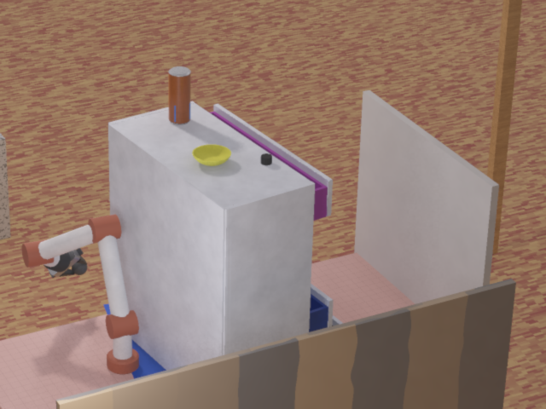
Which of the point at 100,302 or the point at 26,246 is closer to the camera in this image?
the point at 26,246

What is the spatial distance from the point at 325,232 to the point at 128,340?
2225 millimetres

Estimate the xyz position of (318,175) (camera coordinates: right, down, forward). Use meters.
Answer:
(0.105, -0.066, 4.068)

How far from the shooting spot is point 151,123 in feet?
13.94

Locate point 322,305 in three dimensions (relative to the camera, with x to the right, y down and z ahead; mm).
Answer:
(119, 242, 4217)

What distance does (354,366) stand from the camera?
160.09 inches

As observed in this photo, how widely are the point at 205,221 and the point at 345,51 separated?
158.84 inches

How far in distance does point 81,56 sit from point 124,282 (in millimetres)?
3520

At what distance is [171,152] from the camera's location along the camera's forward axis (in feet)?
13.50

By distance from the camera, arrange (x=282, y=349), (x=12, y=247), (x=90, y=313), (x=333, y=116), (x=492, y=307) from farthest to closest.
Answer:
(x=333, y=116), (x=12, y=247), (x=90, y=313), (x=492, y=307), (x=282, y=349)

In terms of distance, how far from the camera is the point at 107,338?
443.3 centimetres

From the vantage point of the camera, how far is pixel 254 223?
12.910 feet

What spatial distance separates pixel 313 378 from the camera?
402.1 centimetres

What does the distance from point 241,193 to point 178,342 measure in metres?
0.48

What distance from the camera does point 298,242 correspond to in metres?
4.04

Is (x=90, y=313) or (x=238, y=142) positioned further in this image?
(x=90, y=313)

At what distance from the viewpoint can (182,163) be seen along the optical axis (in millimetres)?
4067
